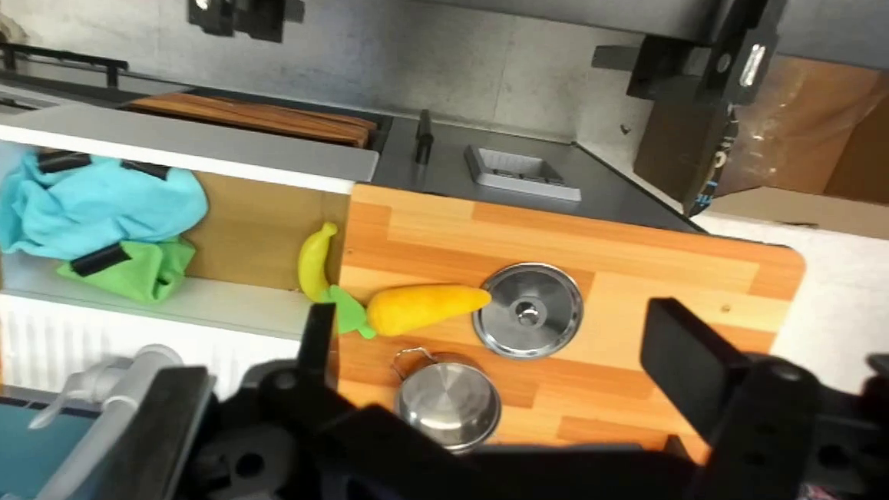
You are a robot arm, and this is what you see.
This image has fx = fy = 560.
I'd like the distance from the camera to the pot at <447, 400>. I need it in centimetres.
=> roughly 53.5 centimetres
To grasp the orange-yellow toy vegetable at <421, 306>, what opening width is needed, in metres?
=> roughly 0.034 metres
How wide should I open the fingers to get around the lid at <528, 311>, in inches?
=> roughly 3.3 inches
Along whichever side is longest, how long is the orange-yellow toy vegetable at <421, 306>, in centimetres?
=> roughly 10.6 centimetres
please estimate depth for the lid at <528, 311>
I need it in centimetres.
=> roughly 51.5 centimetres
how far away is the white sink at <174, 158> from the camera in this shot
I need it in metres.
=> roughly 0.536 metres
